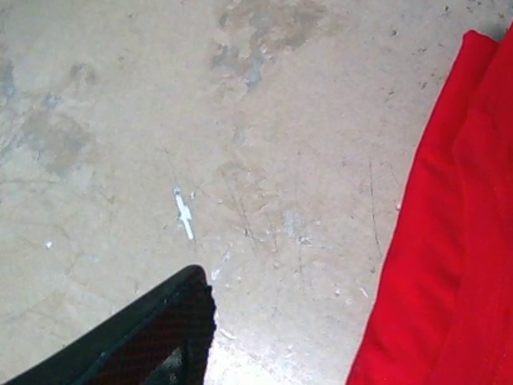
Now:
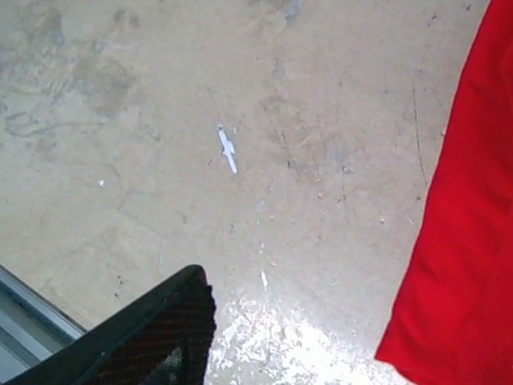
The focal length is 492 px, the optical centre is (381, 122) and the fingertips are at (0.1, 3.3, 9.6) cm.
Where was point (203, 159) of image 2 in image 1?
[158, 223]
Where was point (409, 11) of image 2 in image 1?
[368, 86]
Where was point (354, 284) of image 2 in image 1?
[308, 357]
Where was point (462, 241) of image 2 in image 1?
[414, 318]
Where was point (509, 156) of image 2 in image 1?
[459, 236]
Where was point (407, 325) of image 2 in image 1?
out of view
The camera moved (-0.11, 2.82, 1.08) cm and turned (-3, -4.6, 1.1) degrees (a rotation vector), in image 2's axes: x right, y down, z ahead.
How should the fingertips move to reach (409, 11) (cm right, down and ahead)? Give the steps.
Same point in image 1: (368, 86)
Lens distortion: small
With the camera's turn undone = (368, 86) rotated by (3, 4.6, -1.1) degrees = (407, 60)
Shift in y = 60 - 11 = 49 px
Pixels from centre = 60 - 122 = -62 px
Depth = (focal length · move down - pixels from centre · move ahead) / shift = (492 · 2.82 - (-62) · 1.08) / 49 = (1387.44 - (-66.96)) / 49 = 1454.4 / 49 = 29.7 cm
Right of the camera = (x - centre x) · depth / focal length = (409 - 381) · 29.7 / 492 = 1.7 cm
Down from the camera = (y - centre y) · depth / focal length = (11 - 122) · 29.7 / 492 = -6.7 cm
Offset = (right, down, depth) - fingertips = (1.7, -6.7, 29.7) - (0.1, 3.3, 9.6) = (1.6, -10.0, 20.1) cm
If I closed now, would that point be between the fingertips? no
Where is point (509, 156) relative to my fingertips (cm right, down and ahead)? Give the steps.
Same point in image 1: (459, 236)
Lens distortion: small
With the camera's turn undone = (459, 236) rotated by (3, 4.6, -1.1) degrees = (501, 209)
Shift in y = 209 - 156 = 53 px
Pixels from centre = 209 - 122 = 87 px
Depth = (focal length · move down - pixels from centre · move ahead) / shift = (492 · 2.82 - 87 · 1.08) / 53 = (1387.44 - 93.96) / 53 = 1293.48 / 53 = 24.4 cm
Right of the camera = (x - centre x) · depth / focal length = (509 - 381) · 24.4 / 492 = 6.3 cm
Down from the camera = (y - centre y) · depth / focal length = (156 - 122) · 24.4 / 492 = 1.7 cm
Offset = (right, down, depth) - fingertips = (6.3, 1.7, 24.4) - (0.1, 3.3, 9.6) = (6.2, -1.6, 14.8) cm
If I closed now, would that point be between the fingertips? no
